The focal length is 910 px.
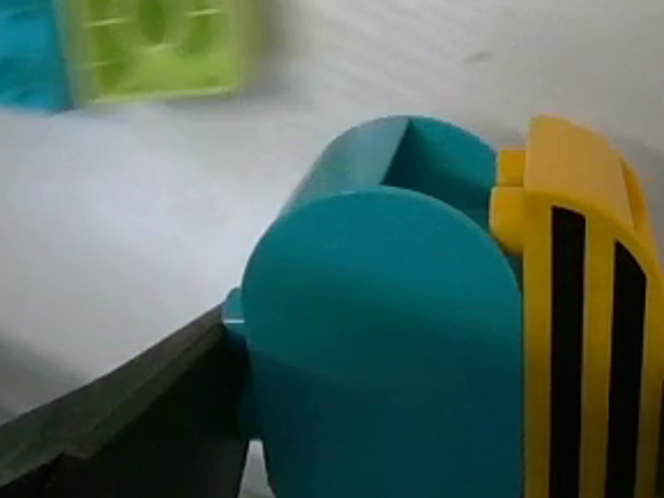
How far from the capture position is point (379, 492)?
0.128 meters

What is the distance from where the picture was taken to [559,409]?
117mm

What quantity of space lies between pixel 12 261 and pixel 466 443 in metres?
0.147

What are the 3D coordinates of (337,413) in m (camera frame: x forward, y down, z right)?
(0.125, 0.022, 0.001)

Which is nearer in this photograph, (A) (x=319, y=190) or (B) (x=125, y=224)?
(A) (x=319, y=190)

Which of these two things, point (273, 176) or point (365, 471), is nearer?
point (365, 471)

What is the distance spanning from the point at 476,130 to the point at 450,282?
8.8cm

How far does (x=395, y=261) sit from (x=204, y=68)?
0.288 feet

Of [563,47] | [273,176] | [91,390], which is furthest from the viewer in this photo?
[273,176]

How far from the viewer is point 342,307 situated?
12.0cm

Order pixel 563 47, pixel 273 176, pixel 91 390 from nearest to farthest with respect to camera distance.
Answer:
1. pixel 91 390
2. pixel 563 47
3. pixel 273 176

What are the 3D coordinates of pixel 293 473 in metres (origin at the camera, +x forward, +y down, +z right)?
(0.131, 0.031, -0.005)

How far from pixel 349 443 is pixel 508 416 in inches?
0.89

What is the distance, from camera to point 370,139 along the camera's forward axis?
0.135 meters

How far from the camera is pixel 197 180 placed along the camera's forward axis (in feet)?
0.704

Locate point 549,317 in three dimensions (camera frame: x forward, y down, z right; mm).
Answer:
(113, 9, 28)

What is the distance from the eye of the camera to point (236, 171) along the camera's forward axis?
212mm

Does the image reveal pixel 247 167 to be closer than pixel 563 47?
No

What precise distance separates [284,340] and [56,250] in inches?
4.74

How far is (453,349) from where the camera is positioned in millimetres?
117

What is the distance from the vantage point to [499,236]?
0.113 meters

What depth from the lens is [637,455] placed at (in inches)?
4.74

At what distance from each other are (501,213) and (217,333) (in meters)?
0.045
